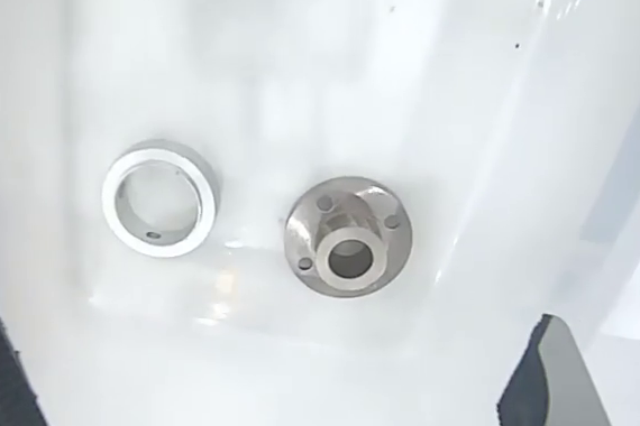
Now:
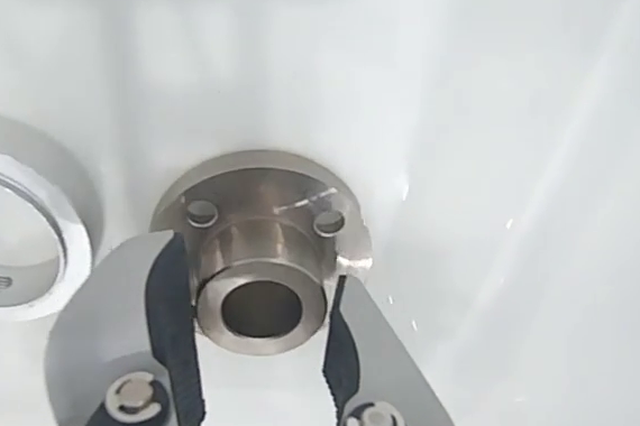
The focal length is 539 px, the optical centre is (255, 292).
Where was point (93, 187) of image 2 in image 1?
[221, 182]
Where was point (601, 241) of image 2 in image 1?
[515, 244]
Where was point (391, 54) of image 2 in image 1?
[386, 123]
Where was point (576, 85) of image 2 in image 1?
[487, 147]
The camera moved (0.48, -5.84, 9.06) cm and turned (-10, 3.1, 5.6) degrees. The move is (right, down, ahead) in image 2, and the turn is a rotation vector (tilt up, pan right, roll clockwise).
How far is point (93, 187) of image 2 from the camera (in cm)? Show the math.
Same point in image 1: (221, 182)
Lens distortion: small
Without the rotation = (221, 182) rotated by (10, -3.1, -5.6) degrees = (173, 84)
Disparity in y = 84 - 187 = -103 px
Pixels from centre = 84 - 292 = -208 px
Depth = (focal length * move down - pixels from centre * move ahead) / disparity = (539 * (-5.84) - (-208) * 9.06) / (-103) = (-3147.76 - (-1884.48)) / (-103) = -1263.28 / (-103) = 12.3 cm
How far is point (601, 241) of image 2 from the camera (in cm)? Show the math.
Same point in image 1: (515, 244)
Lens distortion: too large to triangulate
Depth ~ 14.0 cm
